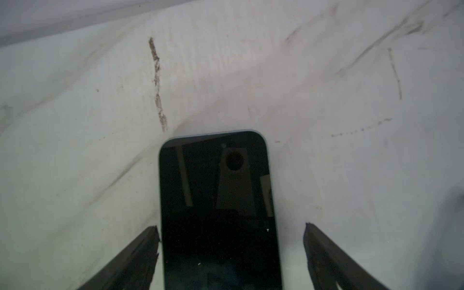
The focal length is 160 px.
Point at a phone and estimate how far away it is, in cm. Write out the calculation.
Position in the image: (220, 233)
Opposite edges: (161, 217), (273, 209)
Apparent span = √((273 - 161)² + (217 - 209)²) = 112 px
Real span ≈ 7.1 cm
Depth = focal length · real span / apparent span = 160 · 7.1 / 112 = 10.1 cm
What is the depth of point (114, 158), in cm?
11.7
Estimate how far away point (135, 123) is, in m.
0.12
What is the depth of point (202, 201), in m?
0.10
